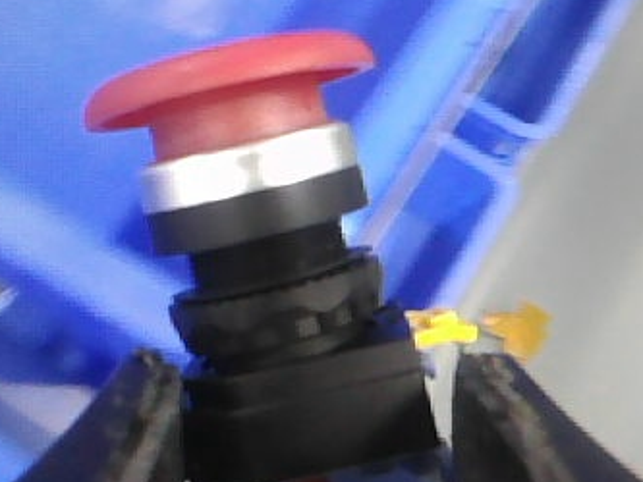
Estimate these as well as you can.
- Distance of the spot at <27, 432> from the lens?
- ~10.5 in
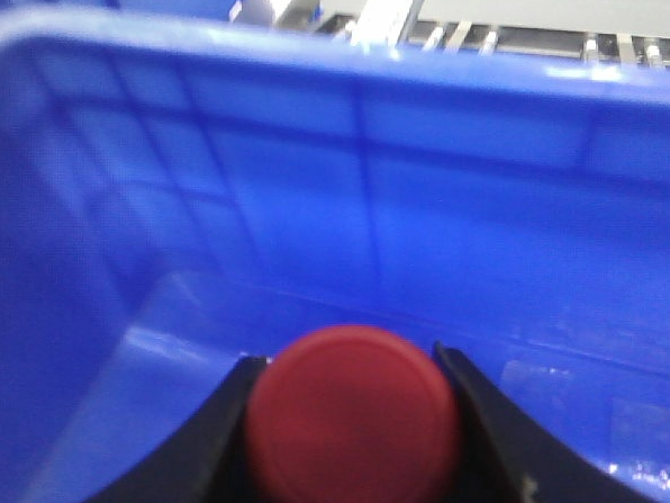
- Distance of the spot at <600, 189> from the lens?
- ~6.7 in
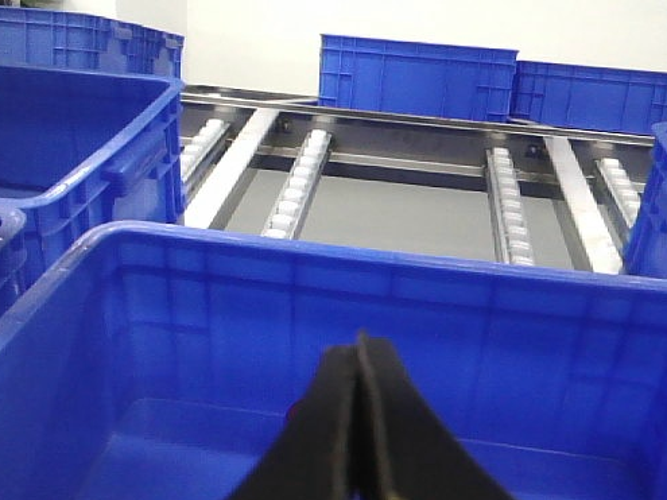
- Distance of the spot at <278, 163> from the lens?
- ~41.7 in
